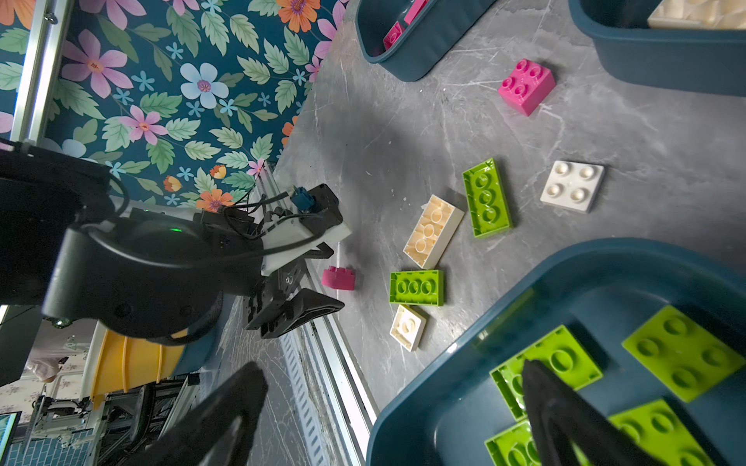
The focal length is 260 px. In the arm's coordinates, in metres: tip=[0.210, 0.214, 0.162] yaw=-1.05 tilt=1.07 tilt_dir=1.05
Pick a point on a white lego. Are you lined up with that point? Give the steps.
White lego: pixel (573, 181)
Going straight down, the gripper lands at: (523, 355)
Error right in the picture ~ 0.060 m
Error up in the picture ~ 0.110 m
Picture right, in the arm's axes = (cos(yaw), sin(yaw)) = (cos(-1.05), sin(-1.05)) = (0.498, -0.867)
Picture up, in the arm's axes = (-sin(yaw), cos(yaw)) = (0.867, 0.498)
Move = error right * picture right + error up * picture up = 0.060 * (0.498, -0.867) + 0.110 * (0.867, 0.498) = (0.125, 0.003) m
Goal = tip + move = (0.210, 0.214) + (0.125, 0.003) = (0.335, 0.217) m
Distance to move = sqrt(0.125**2 + 0.003**2) = 0.125 m
Lined up (within 0.02 m)? 0.125 >= 0.02, so no
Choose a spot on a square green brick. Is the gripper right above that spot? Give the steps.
Square green brick: pixel (418, 287)
Going straight down, the gripper lands at: (523, 355)
Error right in the picture ~ -0.086 m
Error up in the picture ~ 0.057 m
Picture right, in the arm's axes = (cos(yaw), sin(yaw)) = (cos(-1.05), sin(-1.05)) = (0.498, -0.867)
Picture up, in the arm's axes = (-sin(yaw), cos(yaw)) = (0.867, 0.498)
Move = error right * picture right + error up * picture up = -0.086 * (0.498, -0.867) + 0.057 * (0.867, 0.498) = (0.007, 0.103) m
Goal = tip + move = (0.210, 0.214) + (0.007, 0.103) = (0.217, 0.317) m
Distance to move = sqrt(0.007**2 + 0.103**2) = 0.103 m
Lined up (within 0.02 m)? 0.103 >= 0.02, so no
